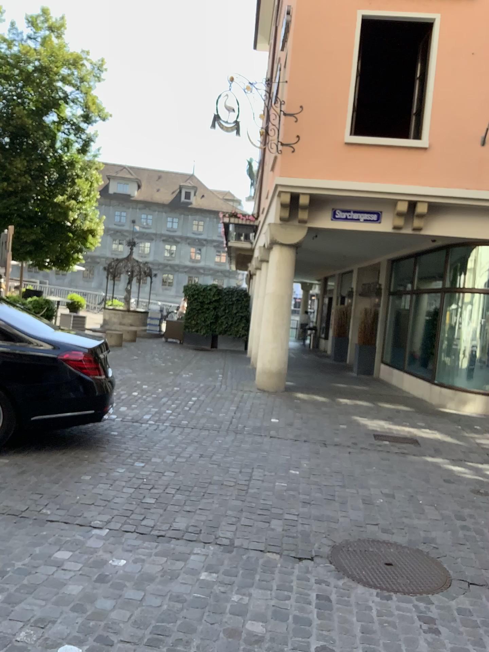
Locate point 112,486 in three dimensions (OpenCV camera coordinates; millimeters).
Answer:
(-1036, 1260, 4246)

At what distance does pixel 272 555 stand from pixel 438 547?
46.6 inches

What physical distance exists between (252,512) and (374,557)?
0.93m

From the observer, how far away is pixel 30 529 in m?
3.39

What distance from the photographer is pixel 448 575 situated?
3283mm

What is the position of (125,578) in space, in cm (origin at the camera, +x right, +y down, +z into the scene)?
(-64, 134, 289)

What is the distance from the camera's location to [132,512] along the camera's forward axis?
3793 mm

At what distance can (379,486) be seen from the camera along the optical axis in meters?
4.69

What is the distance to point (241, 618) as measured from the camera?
2.61 metres

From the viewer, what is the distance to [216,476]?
15.3 ft

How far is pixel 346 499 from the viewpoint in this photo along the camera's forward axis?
4363mm

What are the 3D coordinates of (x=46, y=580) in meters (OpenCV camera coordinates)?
(-1.02, 1.31, 2.80)

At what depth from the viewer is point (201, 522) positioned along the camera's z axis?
12.2 ft

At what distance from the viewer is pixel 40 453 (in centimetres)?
490
